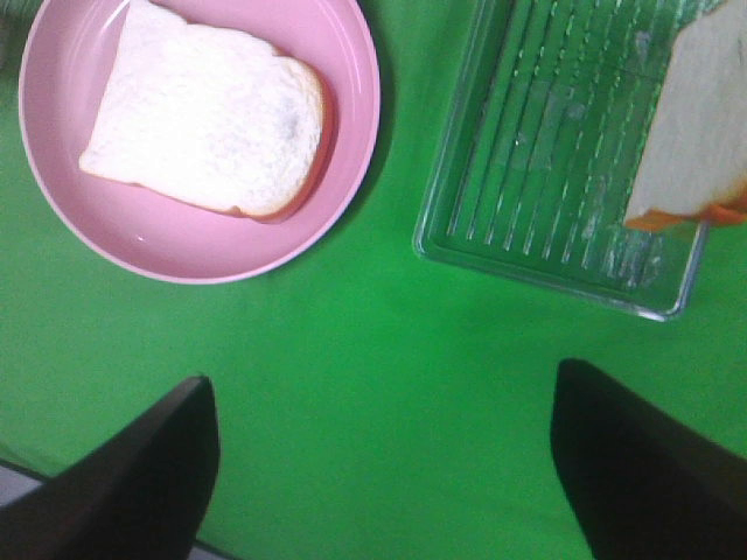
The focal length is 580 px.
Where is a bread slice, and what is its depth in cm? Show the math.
Location: (214, 121)
Endpoints: (107, 83), (324, 152)
Size in the image = √((324 - 107)² + (152 - 83)²) = 228 px
Physical size ≈ 13.9 cm
Distance = focal length · physical size / size in the image = 580 · 13.9 / 228 = 35.4 cm
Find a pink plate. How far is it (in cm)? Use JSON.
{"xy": [154, 236], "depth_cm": 35.3}
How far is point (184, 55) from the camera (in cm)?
34.2
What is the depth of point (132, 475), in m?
0.08
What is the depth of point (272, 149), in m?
0.33
